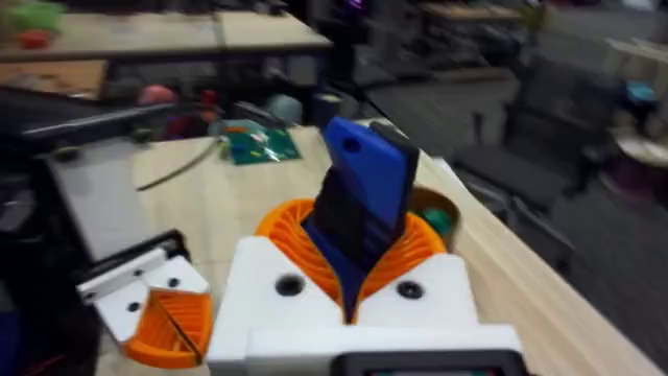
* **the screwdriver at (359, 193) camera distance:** 0.16 m.
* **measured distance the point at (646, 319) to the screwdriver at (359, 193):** 2.23 m.
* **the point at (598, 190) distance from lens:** 2.75 m.
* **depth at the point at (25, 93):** 1.13 m.
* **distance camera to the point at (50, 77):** 1.50 m.
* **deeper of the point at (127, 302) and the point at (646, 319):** The point at (646, 319).
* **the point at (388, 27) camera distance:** 3.64 m.
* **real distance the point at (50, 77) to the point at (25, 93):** 0.45 m.
